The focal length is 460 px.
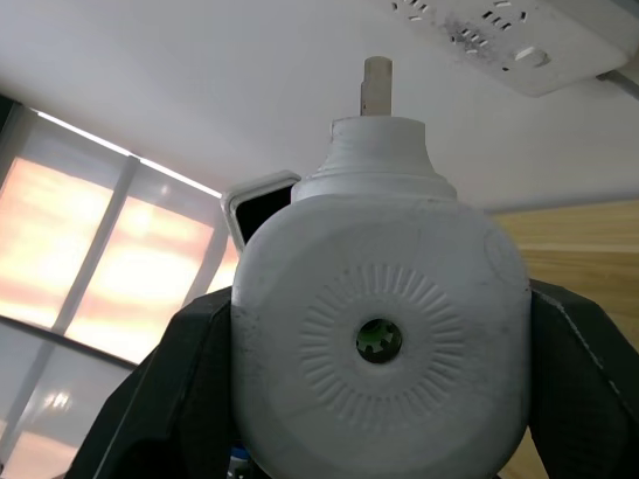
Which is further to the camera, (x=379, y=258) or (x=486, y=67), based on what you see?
(x=486, y=67)

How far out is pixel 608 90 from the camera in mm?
295

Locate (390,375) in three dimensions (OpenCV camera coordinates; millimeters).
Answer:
(13, 25, 83)

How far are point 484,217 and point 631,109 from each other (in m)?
0.295

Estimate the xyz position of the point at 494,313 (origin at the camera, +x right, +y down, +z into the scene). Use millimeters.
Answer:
(32, 13, 82)

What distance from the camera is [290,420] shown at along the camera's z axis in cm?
8.2

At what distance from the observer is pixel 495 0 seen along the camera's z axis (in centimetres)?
23.0

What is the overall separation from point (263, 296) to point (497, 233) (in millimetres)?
44

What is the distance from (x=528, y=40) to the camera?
0.246 m

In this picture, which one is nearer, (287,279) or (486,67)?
(287,279)

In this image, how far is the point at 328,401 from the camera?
0.082 m

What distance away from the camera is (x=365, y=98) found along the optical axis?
11.2 cm

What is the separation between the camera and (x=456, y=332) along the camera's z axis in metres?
0.082

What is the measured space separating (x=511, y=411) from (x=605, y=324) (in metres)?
0.024

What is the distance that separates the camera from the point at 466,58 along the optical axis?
29.1cm

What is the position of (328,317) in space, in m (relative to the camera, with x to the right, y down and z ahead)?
(0.002, 0.014, 0.082)

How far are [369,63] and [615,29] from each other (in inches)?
6.91

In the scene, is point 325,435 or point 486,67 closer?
point 325,435

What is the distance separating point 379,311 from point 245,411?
1.18 inches

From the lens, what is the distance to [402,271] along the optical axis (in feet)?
0.267

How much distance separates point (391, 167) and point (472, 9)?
0.200 metres
